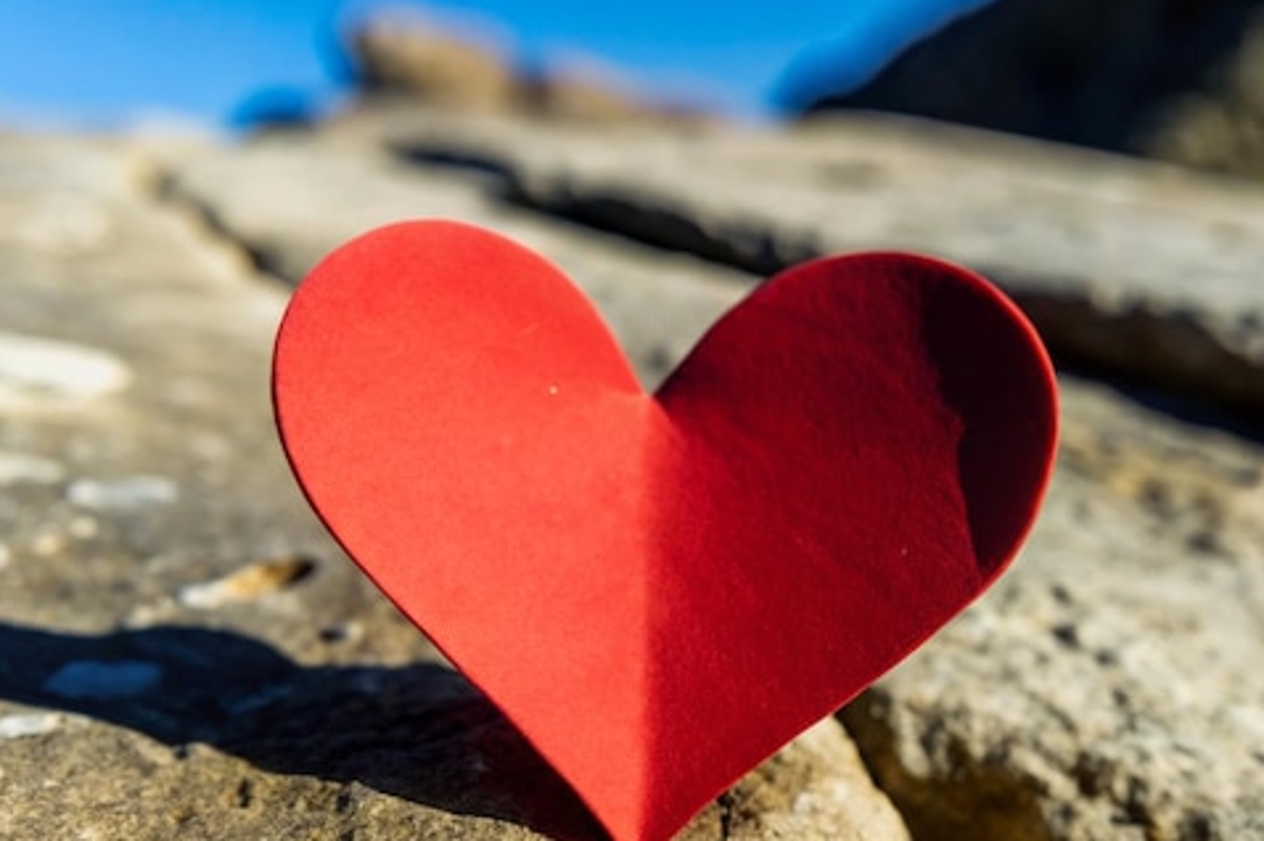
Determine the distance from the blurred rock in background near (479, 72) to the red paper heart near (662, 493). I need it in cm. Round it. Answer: 119 centimetres
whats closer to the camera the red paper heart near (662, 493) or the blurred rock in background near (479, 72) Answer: The red paper heart
